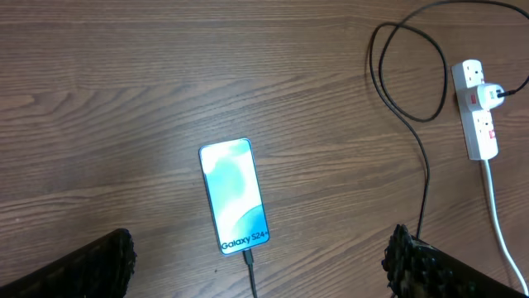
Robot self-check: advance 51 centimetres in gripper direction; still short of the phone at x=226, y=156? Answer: No
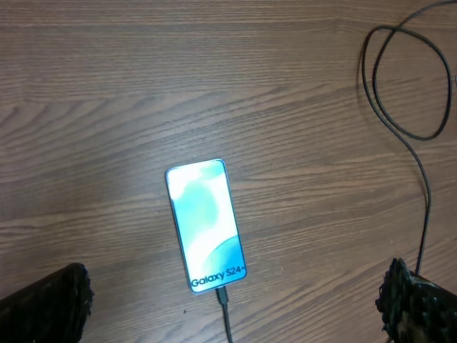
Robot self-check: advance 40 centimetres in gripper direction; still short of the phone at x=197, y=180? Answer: No
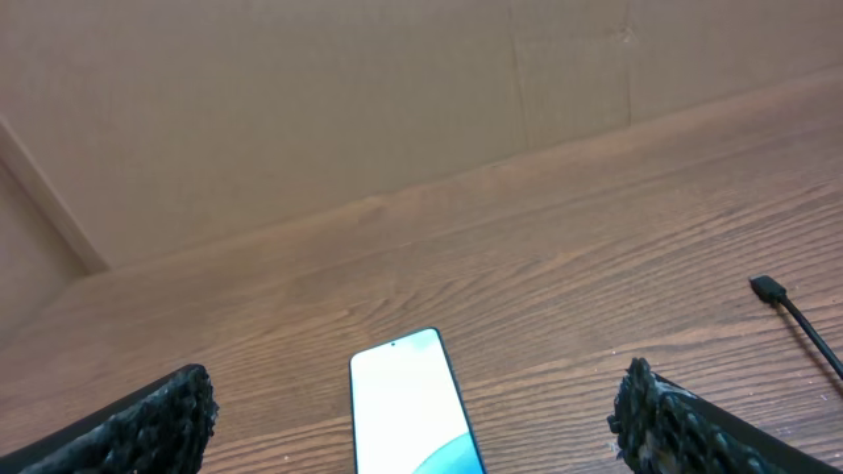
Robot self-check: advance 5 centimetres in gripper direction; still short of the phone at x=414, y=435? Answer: Yes
